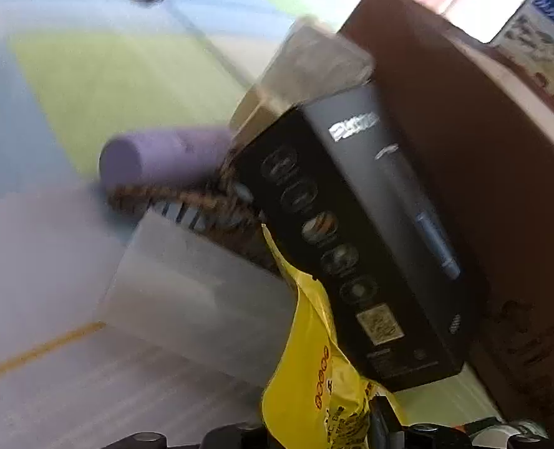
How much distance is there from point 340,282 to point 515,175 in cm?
11.7

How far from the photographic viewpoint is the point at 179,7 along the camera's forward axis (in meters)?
0.40

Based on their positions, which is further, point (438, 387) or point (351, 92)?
point (438, 387)

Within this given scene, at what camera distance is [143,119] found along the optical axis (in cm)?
25.1

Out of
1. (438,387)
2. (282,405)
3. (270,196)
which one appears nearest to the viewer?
(282,405)

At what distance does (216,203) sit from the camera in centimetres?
19.8

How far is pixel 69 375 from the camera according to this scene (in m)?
0.13

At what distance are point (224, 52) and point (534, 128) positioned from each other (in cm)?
25.3

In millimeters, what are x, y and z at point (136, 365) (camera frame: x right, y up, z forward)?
(-49, -46, 148)

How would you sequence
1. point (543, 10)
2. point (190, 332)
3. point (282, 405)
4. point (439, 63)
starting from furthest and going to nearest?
point (543, 10)
point (439, 63)
point (190, 332)
point (282, 405)

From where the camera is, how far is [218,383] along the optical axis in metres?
0.16

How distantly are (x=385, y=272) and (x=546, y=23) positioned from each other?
1.646ft

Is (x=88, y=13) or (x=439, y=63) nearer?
(x=439, y=63)

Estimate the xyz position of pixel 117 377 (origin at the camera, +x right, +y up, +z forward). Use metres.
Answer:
(-0.054, -0.048, 0.141)

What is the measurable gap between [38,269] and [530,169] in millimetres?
228

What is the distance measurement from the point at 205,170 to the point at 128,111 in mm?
71

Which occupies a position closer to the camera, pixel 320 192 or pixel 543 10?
pixel 320 192

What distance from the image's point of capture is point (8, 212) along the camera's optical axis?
0.17m

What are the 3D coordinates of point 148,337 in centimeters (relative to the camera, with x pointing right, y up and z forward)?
(-4.6, -3.9, 15.7)

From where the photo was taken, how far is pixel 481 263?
0.788ft

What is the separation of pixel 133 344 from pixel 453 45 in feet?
0.75

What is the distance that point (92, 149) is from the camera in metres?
0.21

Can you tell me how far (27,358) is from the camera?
0.13m
